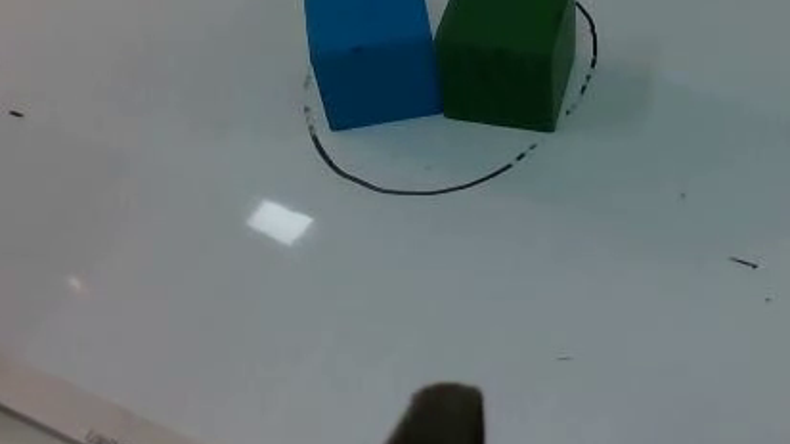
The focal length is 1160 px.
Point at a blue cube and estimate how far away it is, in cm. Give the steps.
Position in the image: (368, 20)
Endpoints: (311, 54), (430, 36)
Span in pixels = sqrt((430 - 311)^2 + (54 - 36)^2) = 120 px
Real span ≈ 4.8 cm
Distance = focal length * real span / span in pixels = 1160 * 4.8 / 120 = 46.4 cm
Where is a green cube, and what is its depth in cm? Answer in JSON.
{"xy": [504, 44], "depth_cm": 46.3}
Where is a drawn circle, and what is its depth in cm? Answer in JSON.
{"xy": [431, 134], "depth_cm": 49.9}
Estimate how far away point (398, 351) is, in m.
0.43
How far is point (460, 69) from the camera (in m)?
0.47
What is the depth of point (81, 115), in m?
0.51
